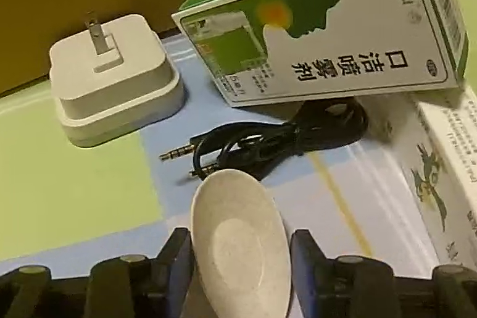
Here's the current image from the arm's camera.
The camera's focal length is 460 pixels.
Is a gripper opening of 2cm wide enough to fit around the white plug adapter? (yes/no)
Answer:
no
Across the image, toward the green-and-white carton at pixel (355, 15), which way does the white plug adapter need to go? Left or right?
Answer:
right
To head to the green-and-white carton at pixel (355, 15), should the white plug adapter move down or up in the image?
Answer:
up
